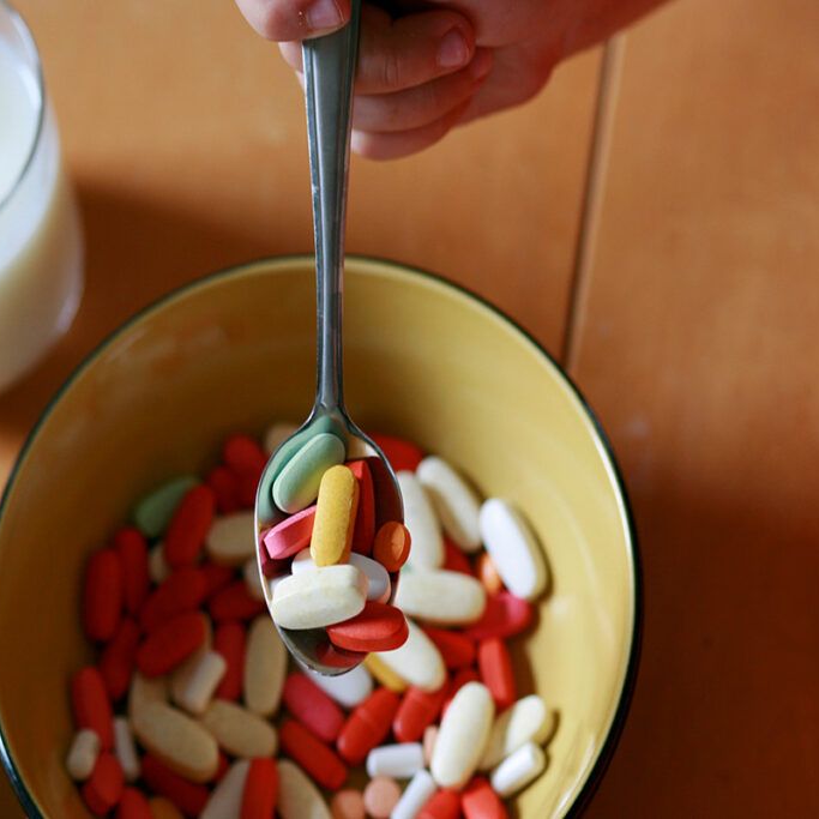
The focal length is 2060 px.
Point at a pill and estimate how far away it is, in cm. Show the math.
Pixel: (512, 549)
Edge pixels: (489, 499), (536, 596)
Size in pixels = √((536 - 489)² + (596 - 499)²) = 108 px
Physical size ≈ 2.0 cm
Depth = focal length · physical size / size in pixels = 2060 · 2.0 / 108 = 38.1 cm
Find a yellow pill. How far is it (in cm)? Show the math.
Pixel: (335, 517)
Edge pixels: (326, 565), (342, 464)
Size in pixels = √((342 - 326)² + (565 - 464)²) = 102 px
Physical size ≈ 1.7 cm
Depth = focal length · physical size / size in pixels = 2060 · 1.7 / 102 = 34.3 cm
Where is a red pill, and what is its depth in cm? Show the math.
Pixel: (102, 596)
Edge pixels: (98, 638), (104, 549)
Size in pixels = √((104 - 98)² + (638 - 549)²) = 89 px
Physical size ≈ 1.7 cm
Depth = focal length · physical size / size in pixels = 2060 · 1.7 / 89 = 39.3 cm
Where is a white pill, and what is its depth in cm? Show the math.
Pixel: (462, 735)
Edge pixels: (444, 787), (480, 682)
Size in pixels = √((480 - 444)² + (787 - 682)²) = 111 px
Physical size ≈ 2.0 cm
Depth = focal length · physical size / size in pixels = 2060 · 2.0 / 111 = 37.1 cm
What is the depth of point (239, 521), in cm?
38.8
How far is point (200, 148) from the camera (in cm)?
43.5
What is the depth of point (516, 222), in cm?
42.2
